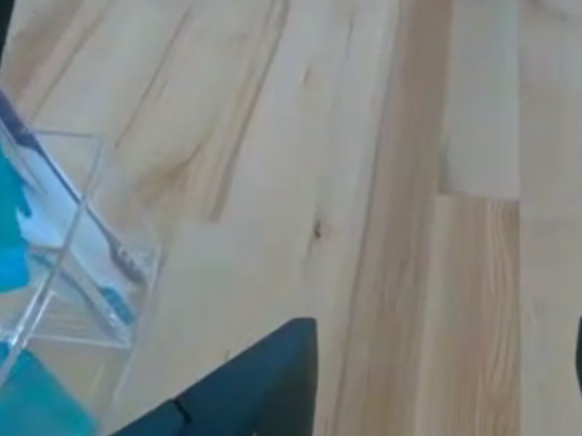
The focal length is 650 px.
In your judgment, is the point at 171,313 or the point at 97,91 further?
the point at 97,91

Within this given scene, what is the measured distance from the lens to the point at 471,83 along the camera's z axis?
0.385 m

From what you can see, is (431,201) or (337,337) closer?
(337,337)

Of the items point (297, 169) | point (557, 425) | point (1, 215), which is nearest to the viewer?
point (1, 215)

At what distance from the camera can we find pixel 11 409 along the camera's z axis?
0.234 meters

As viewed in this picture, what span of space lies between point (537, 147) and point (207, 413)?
0.317 metres

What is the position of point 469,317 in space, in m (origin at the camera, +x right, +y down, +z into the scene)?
(0.083, 0.046, 0.292)

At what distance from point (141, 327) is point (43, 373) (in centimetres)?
7.0

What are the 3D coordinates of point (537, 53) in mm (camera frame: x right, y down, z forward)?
(156, -105, 394)

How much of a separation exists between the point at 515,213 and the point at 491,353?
0.081m

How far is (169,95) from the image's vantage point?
419 millimetres

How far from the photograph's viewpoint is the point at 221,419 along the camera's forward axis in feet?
0.232

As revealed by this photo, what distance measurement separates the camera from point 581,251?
0.302 metres

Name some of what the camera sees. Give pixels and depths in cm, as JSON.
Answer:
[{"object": "holder", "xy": [53, 255], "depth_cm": 26.7}]

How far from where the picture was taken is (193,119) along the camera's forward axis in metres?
0.401

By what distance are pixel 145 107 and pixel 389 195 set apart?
0.546ft

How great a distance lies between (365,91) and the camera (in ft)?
1.294

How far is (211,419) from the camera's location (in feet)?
0.233
